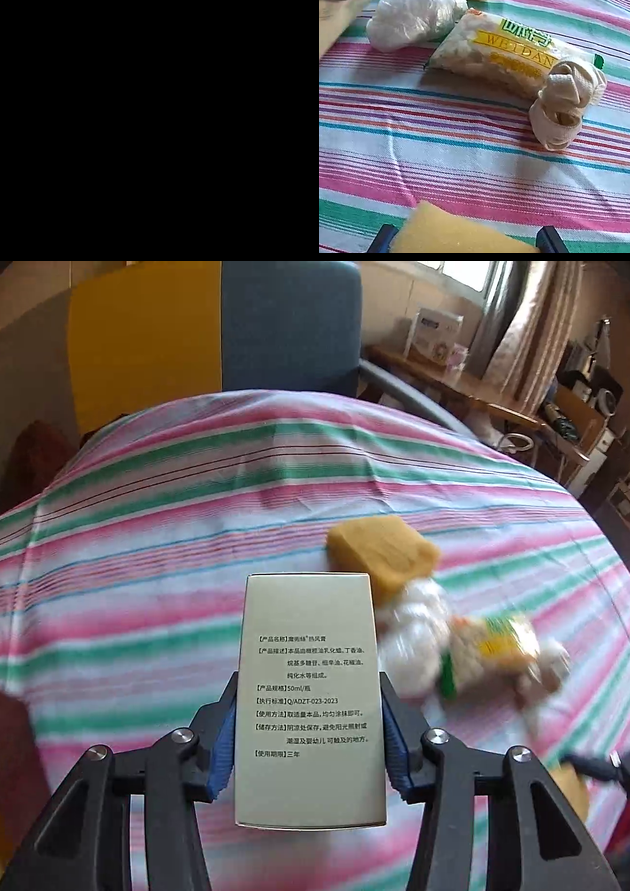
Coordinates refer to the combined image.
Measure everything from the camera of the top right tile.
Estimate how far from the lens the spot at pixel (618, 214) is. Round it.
Around 14 cm.

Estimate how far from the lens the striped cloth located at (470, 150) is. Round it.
Around 16 cm.

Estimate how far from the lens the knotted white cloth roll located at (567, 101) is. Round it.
Around 13 cm.

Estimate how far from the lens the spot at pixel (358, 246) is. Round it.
Around 12 cm.

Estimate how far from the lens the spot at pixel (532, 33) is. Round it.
Around 17 cm.

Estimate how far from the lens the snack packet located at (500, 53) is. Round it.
Around 16 cm.

